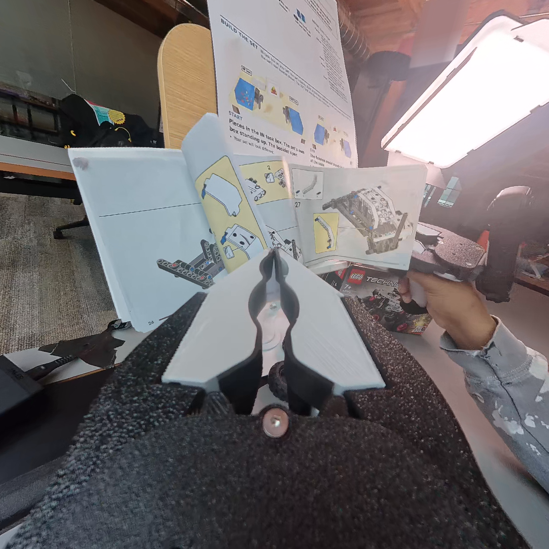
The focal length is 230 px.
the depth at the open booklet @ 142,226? approximately 17.2 cm
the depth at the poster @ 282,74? approximately 26.6 cm
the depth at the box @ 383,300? approximately 49.5 cm
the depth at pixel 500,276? approximately 25.7 cm
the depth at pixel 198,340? approximately 7.6 cm
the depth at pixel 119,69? approximately 252.6 cm
